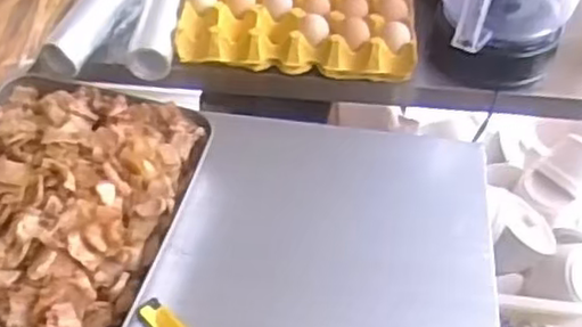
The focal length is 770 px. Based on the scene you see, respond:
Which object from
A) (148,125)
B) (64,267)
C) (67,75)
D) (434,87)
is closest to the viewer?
(64,267)

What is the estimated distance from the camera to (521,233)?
122.3 centimetres

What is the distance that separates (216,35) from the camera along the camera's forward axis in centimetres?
95.2

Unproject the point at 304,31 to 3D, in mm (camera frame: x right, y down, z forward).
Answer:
(16, -163, 964)

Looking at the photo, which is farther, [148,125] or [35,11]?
[35,11]

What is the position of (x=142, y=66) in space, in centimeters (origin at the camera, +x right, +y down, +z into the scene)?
(-18.5, -12.1, 95.1)

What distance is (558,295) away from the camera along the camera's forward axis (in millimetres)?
1214

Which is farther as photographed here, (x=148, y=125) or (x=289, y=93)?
(x=289, y=93)

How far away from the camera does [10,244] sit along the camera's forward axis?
0.636m

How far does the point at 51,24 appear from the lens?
3.057 ft

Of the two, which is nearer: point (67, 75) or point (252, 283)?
point (252, 283)

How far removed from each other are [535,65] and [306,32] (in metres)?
0.284

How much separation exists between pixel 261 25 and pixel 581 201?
36.50 inches

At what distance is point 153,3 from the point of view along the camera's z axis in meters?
1.010

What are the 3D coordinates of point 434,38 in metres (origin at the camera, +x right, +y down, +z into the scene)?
(0.185, -0.163, 1.026)

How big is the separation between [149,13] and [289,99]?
1.154 ft

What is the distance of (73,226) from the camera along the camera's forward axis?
2.159ft

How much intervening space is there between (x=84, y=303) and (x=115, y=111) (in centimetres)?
22.0

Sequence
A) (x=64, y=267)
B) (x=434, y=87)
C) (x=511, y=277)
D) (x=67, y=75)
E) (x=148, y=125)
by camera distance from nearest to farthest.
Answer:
(x=64, y=267) < (x=148, y=125) < (x=67, y=75) < (x=434, y=87) < (x=511, y=277)

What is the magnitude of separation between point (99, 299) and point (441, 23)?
1.880 feet

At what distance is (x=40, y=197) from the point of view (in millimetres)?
674

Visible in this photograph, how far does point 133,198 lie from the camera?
709 millimetres

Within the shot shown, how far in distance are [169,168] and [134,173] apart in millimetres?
36
